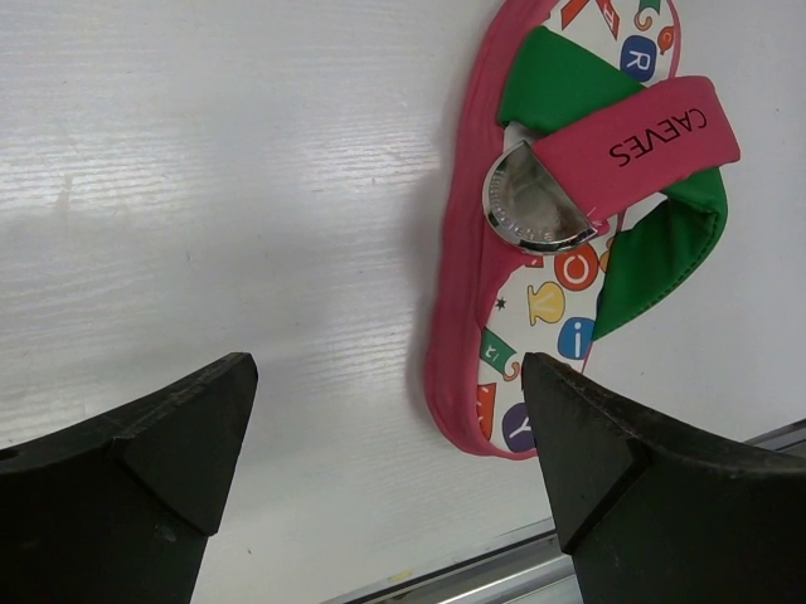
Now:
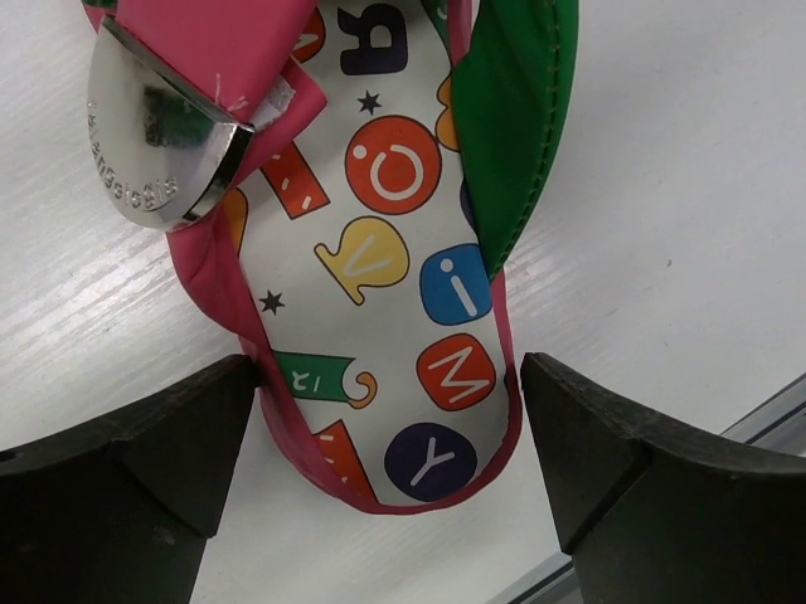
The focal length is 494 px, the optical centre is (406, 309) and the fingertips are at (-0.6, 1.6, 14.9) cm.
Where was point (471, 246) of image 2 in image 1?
[592, 321]
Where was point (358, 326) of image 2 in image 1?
[526, 336]
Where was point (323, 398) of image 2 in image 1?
[494, 366]
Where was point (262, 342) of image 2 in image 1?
[482, 320]
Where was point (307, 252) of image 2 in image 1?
[524, 287]
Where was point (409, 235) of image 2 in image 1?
[568, 302]
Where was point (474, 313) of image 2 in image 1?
[577, 356]
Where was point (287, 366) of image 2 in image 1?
[488, 340]
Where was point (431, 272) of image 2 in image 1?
[569, 325]
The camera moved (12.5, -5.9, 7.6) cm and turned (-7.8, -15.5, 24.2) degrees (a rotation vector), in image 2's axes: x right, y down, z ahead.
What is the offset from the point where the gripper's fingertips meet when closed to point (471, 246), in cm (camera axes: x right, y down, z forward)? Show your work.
In image 1: (592, 321)
Lens distortion: small
With the camera's turn undone = (592, 321) rotated by (7.8, 15.5, -24.2) degrees = (738, 129)
Disparity in x = 738 − 471 = 267 px
Pixels from centre = 738 − 406 = 332 px
Depth = (focal length × move right − pixels from centre × move ahead) ÷ disparity = (494 × 12.5 − 332 × 7.6) ÷ 267 = (6175 − 2523.2) ÷ 267 = 3651.8 ÷ 267 = 13.7 cm
Right of the camera = (x − centre x) × depth ÷ focal length = (471 − 406) × 13.7 ÷ 494 = 1.8 cm
Down from the camera = (y − centre y) × depth ÷ focal length = (246 − 309) × 13.7 ÷ 494 = -1.7 cm
From the fingertips = (right, down, depth) − fingertips = (1.8, -1.7, 13.7) − (-0.6, 1.6, 14.9) = (2.4, -3.3, -1.2) cm
Is that point where the fingertips would close? no
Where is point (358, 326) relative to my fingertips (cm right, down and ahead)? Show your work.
In image 1: (526, 336)
Lens distortion: small
With the camera's turn undone = (526, 336) rotated by (7.8, 15.5, -24.2) degrees = (665, 181)
Disparity in x = 665 − 358 = 307 px
Pixels from centre = 665 − 406 = 259 px
Depth = (focal length × move right − pixels from centre × move ahead) ÷ disparity = (494 × 12.5 − 259 × 7.6) ÷ 307 = (6175 − 1968.4) ÷ 307 = 4206.6 ÷ 307 = 13.7 cm
Right of the camera = (x − centre x) × depth ÷ focal length = (358 − 406) × 13.7 ÷ 494 = -1.3 cm
Down from the camera = (y − centre y) × depth ÷ focal length = (326 − 309) × 13.7 ÷ 494 = 0.5 cm
From the fingertips = (right, down, depth) − fingertips = (-1.3, 0.5, 13.7) − (-0.6, 1.6, 14.9) = (-0.7, -1.1, -1.2) cm
Is that point where the fingertips would close? maybe
